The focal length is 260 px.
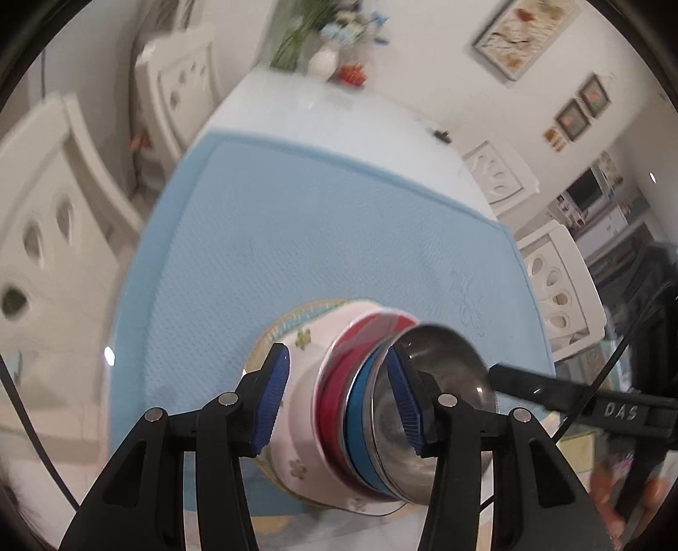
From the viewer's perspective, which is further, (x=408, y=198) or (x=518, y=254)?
(x=518, y=254)

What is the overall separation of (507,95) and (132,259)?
1325mm

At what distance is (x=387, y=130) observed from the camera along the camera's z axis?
613 mm

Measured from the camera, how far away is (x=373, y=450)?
0.326 feet

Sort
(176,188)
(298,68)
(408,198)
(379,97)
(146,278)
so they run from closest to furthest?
1. (146,278)
2. (176,188)
3. (408,198)
4. (298,68)
5. (379,97)

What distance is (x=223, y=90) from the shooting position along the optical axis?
1.779 ft

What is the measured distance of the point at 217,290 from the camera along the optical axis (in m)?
0.232

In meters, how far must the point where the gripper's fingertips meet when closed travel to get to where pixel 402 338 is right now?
0.039

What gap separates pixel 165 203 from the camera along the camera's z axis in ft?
0.810

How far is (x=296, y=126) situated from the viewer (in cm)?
44.6

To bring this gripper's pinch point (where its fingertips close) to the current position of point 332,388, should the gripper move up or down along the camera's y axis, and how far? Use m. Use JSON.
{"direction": "down", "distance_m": 0.024}

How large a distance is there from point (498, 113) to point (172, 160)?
1231mm

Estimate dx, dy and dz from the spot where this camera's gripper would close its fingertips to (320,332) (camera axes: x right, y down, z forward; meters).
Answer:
(-0.012, 0.006, 0.080)

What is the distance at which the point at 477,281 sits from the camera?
41.5 centimetres

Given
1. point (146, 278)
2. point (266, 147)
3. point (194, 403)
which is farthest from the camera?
point (266, 147)

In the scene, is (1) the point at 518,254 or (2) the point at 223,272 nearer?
(2) the point at 223,272

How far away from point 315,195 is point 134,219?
285 millimetres

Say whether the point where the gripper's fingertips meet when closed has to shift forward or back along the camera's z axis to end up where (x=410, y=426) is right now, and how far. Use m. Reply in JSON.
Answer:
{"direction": "back", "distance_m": 0.053}

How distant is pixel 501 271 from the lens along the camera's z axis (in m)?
0.470

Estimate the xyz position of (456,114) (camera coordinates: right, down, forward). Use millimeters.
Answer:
(514, -716, 850)

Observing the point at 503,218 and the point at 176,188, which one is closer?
the point at 176,188

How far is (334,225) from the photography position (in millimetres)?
334

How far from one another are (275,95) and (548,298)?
882mm

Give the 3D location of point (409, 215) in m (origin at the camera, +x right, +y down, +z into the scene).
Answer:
(0.124, -0.114, 0.417)

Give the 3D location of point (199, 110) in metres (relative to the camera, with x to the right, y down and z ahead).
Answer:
(-0.317, -0.399, 0.444)

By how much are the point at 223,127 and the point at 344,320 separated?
397 mm

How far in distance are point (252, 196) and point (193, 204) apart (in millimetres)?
76
